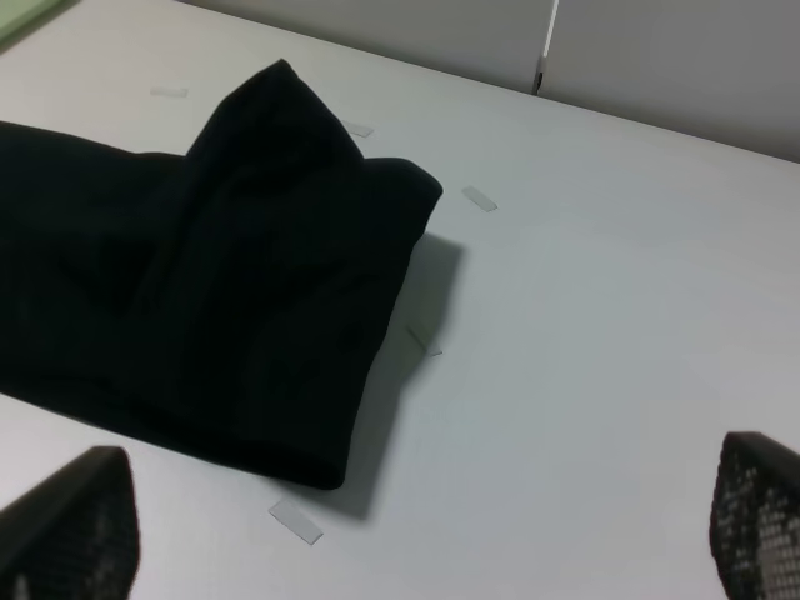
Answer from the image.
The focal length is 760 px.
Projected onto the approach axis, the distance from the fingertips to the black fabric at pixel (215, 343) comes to 27.7 centimeters.
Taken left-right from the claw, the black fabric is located 9.6 centimeters left.
